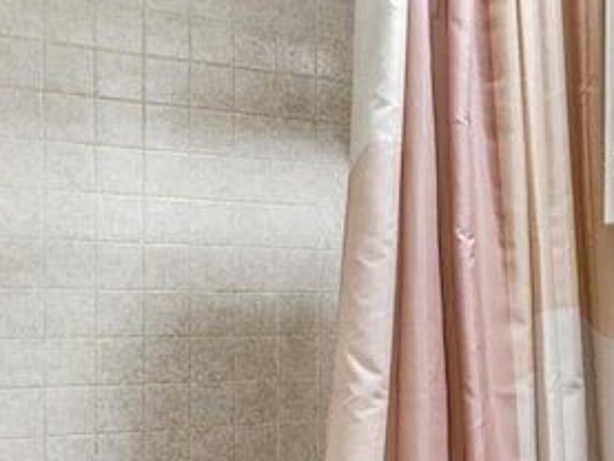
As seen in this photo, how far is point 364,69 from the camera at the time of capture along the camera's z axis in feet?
3.71

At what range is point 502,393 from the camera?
110cm

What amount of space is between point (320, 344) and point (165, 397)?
397 mm

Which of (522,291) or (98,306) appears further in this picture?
(98,306)

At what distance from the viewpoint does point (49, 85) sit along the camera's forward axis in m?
1.74

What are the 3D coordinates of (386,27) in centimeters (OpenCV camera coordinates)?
(11, -27, 111)

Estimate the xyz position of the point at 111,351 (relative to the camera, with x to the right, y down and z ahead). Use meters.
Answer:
(-0.43, 0.27, 1.72)

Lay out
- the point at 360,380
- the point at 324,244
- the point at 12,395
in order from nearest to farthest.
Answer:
the point at 360,380 → the point at 12,395 → the point at 324,244

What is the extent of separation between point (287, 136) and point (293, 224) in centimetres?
21

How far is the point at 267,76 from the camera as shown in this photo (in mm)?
1940

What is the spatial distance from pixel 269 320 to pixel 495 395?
860 mm

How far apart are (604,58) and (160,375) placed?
43.8 inches

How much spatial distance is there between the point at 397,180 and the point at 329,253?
0.88m

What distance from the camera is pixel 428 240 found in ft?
3.58

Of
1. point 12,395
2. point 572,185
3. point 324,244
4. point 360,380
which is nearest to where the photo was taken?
point 360,380

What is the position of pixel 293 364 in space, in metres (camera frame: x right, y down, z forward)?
(-0.03, 0.33, 1.88)

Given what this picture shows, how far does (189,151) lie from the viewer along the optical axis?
1.84 meters

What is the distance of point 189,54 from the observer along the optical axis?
187cm

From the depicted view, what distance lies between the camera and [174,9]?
1871mm

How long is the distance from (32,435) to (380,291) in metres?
0.96

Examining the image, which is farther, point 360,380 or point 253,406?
point 253,406

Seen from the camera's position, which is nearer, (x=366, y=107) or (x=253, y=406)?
(x=366, y=107)

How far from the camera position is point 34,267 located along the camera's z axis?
1684 mm
